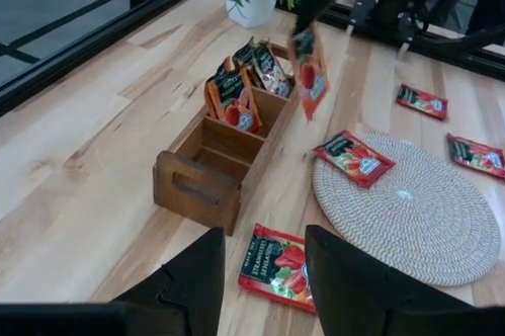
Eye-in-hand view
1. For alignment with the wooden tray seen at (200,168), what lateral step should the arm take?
39 mm left
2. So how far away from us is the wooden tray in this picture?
251 mm
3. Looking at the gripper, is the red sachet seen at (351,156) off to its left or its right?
right
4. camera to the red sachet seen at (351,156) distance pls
365 mm
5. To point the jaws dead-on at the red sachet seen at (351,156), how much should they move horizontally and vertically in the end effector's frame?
116 mm right, 38 mm down
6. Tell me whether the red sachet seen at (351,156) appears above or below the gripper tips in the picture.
above
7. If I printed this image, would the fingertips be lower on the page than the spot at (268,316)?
no
